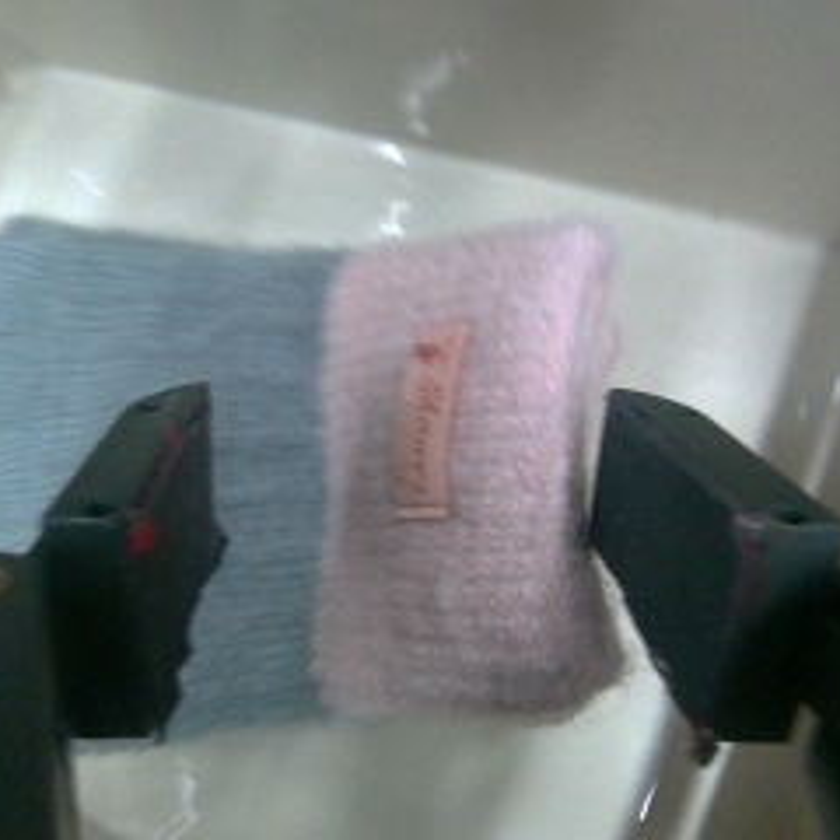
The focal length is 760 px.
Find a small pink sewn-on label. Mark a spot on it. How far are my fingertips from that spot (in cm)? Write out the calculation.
Where the fingertips would meet: at (400, 471), depth: about 11.4 cm
Small pink sewn-on label: at (435, 358), depth: about 10.8 cm
Ahead = object depth - fingertip depth = 10.8 - 11.4 = -0.6 cm
Right of the fingertips: about 0.5 cm
Down from the fingertips: about -1.6 cm
Total distance = sqrt(ahead^2 + right^2 + down^2) = sqrt((-0.6)^2 + 0.5^2 + (-1.6)^2) = 1.8 cm
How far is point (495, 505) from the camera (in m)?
0.100
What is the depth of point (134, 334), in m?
0.167
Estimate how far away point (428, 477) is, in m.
0.106
